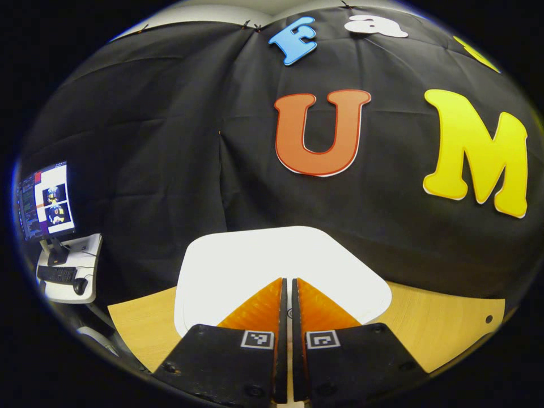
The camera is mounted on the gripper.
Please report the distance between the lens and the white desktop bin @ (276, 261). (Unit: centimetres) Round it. approx. 25 cm
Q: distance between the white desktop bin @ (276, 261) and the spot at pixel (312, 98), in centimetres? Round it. approx. 50 cm
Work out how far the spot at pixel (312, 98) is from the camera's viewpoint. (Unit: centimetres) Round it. approx. 44 cm
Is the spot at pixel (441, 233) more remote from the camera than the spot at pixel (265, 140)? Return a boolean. false
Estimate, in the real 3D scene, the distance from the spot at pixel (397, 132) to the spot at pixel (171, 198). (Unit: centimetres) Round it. approx. 80 cm
